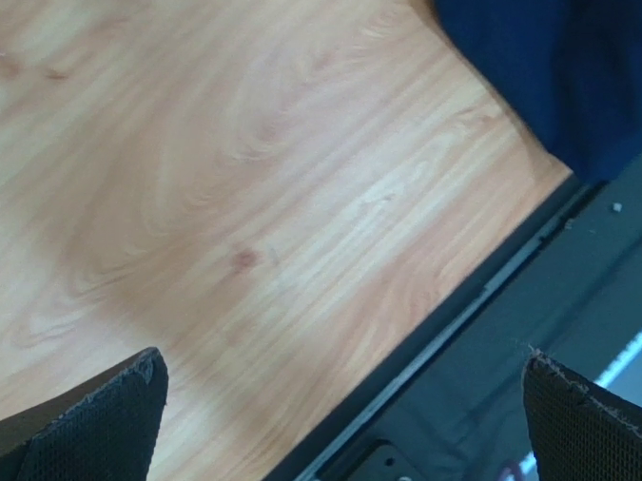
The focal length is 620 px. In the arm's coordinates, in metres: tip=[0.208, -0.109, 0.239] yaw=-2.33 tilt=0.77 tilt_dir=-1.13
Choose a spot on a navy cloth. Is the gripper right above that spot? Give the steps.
Navy cloth: at (600, 25)
Where the gripper would land: (216, 257)
Gap right in the picture ≈ 0.253 m
Gap up in the picture ≈ 0.149 m
Picture right, in the arm's axes = (cos(yaw), sin(yaw)) = (cos(-2.33), sin(-2.33)) = (-0.688, -0.725)
Picture up, in the arm's axes = (-sin(yaw), cos(yaw)) = (0.725, -0.688)
Move = gap right × picture right + gap up × picture up = 0.253 × (-0.688, -0.725) + 0.149 × (0.725, -0.688) = (-0.066, -0.286) m
Target = tip + move = (0.208, -0.109) + (-0.066, -0.286) = (0.142, -0.395) m
Distance to move = √((-0.066)² + (-0.286)²) = 0.294 m
Lined up (within 0.02 m)? 0.294 ≥ 0.02, so no
